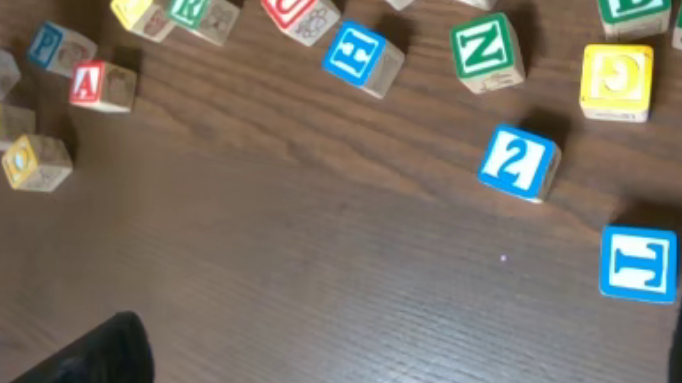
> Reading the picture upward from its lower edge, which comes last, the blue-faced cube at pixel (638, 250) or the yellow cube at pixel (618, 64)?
the yellow cube
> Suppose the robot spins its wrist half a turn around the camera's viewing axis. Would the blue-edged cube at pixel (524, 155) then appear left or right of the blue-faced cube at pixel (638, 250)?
right
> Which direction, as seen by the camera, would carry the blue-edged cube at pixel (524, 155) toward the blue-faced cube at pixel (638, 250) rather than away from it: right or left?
right
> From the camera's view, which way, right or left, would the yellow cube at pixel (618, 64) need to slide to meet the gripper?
left
